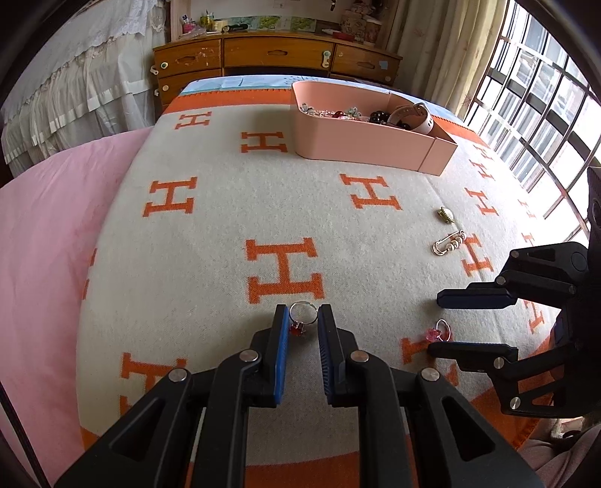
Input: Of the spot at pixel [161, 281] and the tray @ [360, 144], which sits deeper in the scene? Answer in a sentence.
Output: In terms of distance to the camera, between the spot at pixel [161, 281] and the tray @ [360, 144] the larger belongs to the tray @ [360, 144].
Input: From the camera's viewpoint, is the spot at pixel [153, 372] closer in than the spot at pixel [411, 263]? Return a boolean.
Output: true
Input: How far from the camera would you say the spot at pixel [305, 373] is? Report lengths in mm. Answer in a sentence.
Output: The z-distance from the camera to the spot at pixel [305, 373] is 114 millimetres.
